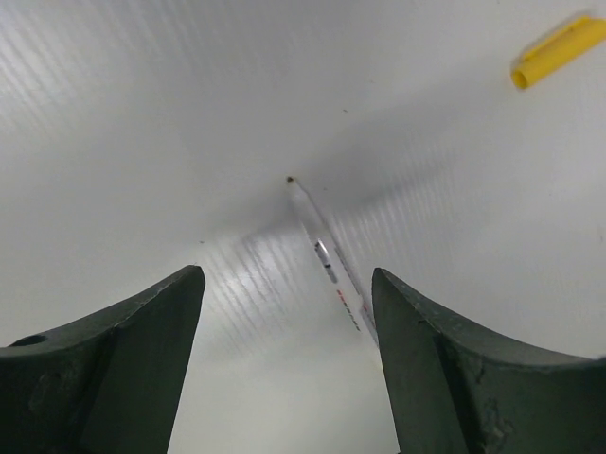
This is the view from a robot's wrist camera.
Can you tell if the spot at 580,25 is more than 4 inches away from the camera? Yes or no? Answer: yes
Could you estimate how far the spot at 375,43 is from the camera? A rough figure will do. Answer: 6 inches
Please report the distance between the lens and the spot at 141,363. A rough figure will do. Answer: 4 inches
